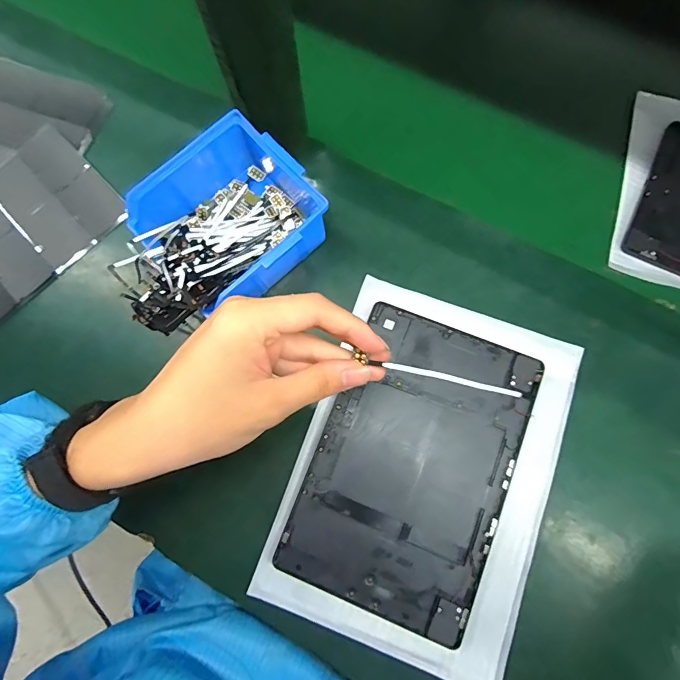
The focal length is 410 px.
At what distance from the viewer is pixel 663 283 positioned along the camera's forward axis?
0.376 meters

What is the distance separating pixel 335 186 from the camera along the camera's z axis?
15.32 inches

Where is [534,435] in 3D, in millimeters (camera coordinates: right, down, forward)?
(161, 79, 341)

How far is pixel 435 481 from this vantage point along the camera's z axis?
33.9 centimetres

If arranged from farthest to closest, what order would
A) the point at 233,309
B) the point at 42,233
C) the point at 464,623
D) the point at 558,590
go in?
the point at 558,590 > the point at 42,233 > the point at 464,623 > the point at 233,309

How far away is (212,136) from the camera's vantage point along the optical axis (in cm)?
34.7

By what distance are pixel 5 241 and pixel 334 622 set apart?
1.499 ft

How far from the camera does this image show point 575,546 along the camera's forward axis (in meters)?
0.495

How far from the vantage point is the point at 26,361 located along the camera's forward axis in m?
0.373

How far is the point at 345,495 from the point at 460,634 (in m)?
0.131

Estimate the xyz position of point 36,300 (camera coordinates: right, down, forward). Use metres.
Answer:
(-0.287, -0.037, 0.388)

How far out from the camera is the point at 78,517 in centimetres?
26.0

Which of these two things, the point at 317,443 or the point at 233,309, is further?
the point at 317,443

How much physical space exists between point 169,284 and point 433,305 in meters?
0.226

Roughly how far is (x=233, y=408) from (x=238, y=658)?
0.275m

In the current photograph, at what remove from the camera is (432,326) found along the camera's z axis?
365mm

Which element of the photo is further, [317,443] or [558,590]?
[558,590]

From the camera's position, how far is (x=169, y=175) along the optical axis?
0.349 meters

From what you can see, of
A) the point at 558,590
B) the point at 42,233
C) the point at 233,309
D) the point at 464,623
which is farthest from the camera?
the point at 558,590

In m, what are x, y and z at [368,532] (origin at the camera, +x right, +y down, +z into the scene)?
(0.023, 0.156, 0.331)

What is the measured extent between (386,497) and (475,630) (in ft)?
0.376

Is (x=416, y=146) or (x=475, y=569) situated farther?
(x=416, y=146)

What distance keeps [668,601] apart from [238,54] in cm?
58.5
